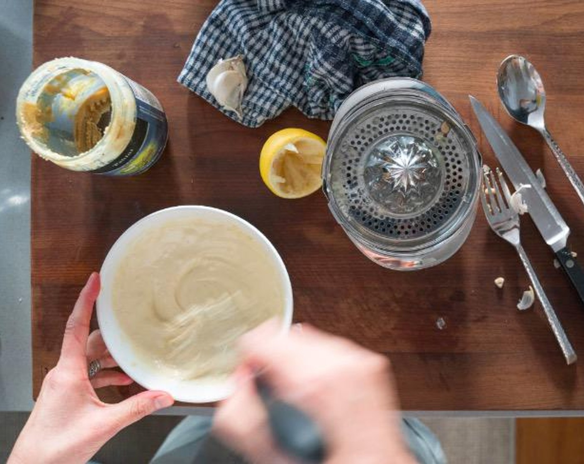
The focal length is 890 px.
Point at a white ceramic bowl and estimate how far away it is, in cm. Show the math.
Location: (121, 339)
Edge pixels: (142, 385), (212, 208)
Span in the image = sqrt((212 - 142)^2 + (385 - 208)^2) = 190 px
True span ≈ 15.8 cm
Depth = focal length * true span / span in the image = 890 * 15.8 / 190 = 74.0 cm
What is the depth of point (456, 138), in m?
0.73
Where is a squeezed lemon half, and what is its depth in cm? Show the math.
Location: (293, 163)
Edge pixels: (284, 198), (300, 129)
Span in the image = sqrt((300 - 284)^2 + (198 - 129)^2) = 71 px
True span ≈ 5.9 cm
Depth = focal length * true span / span in the image = 890 * 5.9 / 71 = 74.0 cm
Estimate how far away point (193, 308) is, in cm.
77.8
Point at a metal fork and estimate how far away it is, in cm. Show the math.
Location: (510, 233)
Edge pixels: (484, 167), (572, 361)
Span in the image = sqrt((572 - 484)^2 + (361 - 167)^2) = 213 px
True span ≈ 18.1 cm
Depth = focal length * true span / span in the image = 890 * 18.1 / 213 = 75.6 cm
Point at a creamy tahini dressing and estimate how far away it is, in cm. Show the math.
Location: (194, 296)
Edge pixels: (124, 332), (270, 256)
Span in the image = sqrt((270 - 124)^2 + (332 - 256)^2) = 165 px
True span ≈ 14.2 cm
Depth = focal length * true span / span in the image = 890 * 14.2 / 165 = 76.6 cm
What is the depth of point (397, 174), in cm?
72.1
